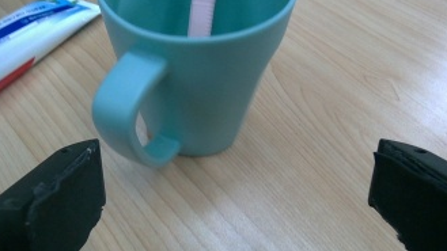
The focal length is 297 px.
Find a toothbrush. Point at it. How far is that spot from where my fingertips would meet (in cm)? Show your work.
Where the fingertips would meet: at (233, 151), depth: about 11.2 cm
Toothbrush: at (203, 3), depth: about 15.1 cm
Forward = object depth - fingertip depth = 15.1 - 11.2 = 3.9 cm
Right of the fingertips: about -1.2 cm
Down from the fingertips: about -7.4 cm
Total distance = sqrt(forward^2 + right^2 + down^2) = sqrt(3.9^2 + (-1.2)^2 + (-7.4)^2) = 8.5 cm
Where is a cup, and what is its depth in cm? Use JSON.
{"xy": [208, 58], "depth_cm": 10.9}
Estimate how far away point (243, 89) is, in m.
0.135
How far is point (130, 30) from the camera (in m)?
0.105
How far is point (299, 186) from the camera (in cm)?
18.2
